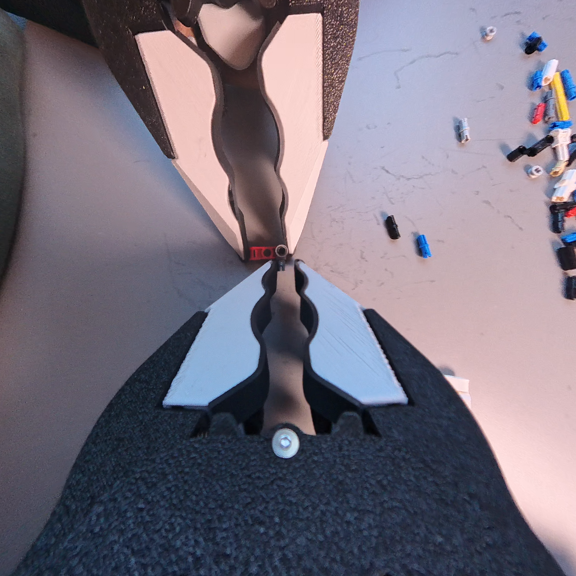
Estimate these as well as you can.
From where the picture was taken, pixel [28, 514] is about 131 mm away.
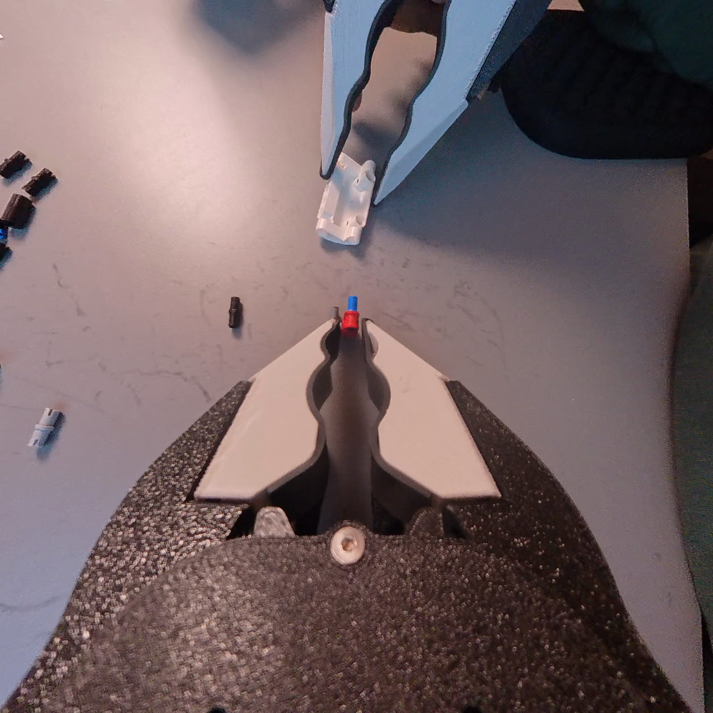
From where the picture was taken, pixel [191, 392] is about 145 mm away.
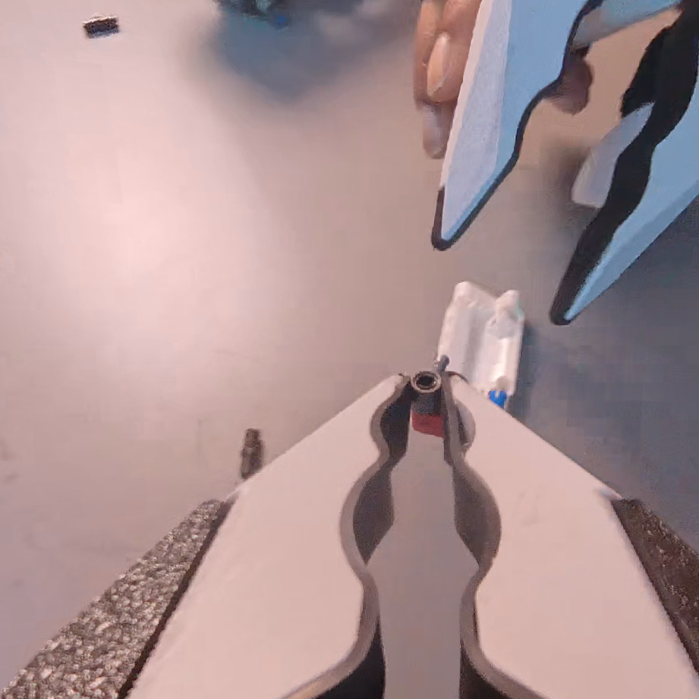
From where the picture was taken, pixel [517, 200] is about 274 mm away.
